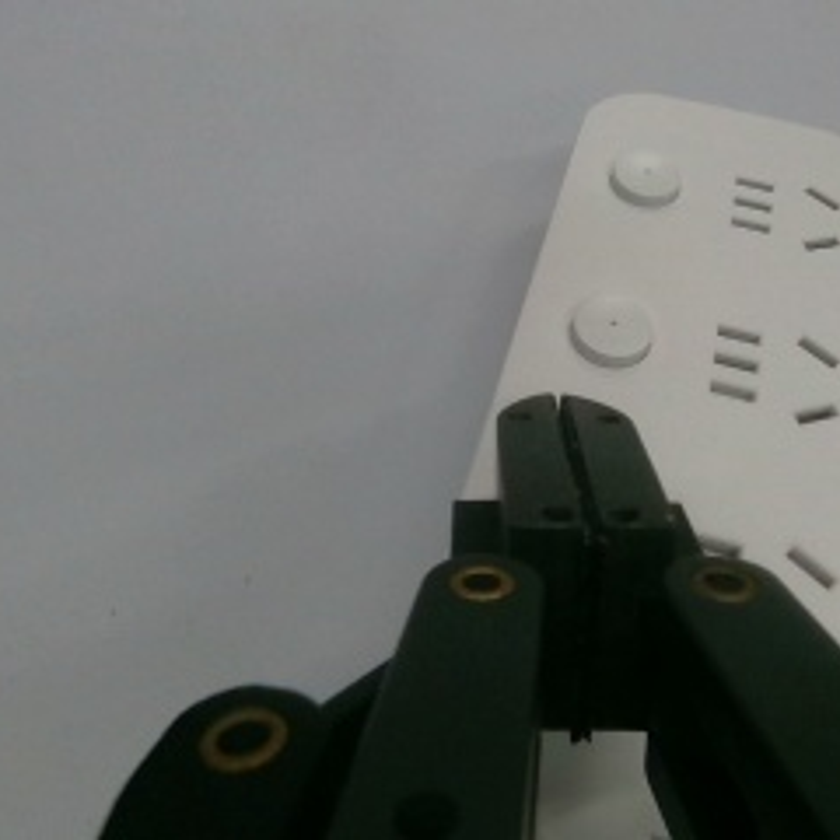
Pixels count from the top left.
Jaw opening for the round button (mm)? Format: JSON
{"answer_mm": 13}

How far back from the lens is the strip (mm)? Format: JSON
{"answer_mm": 129}

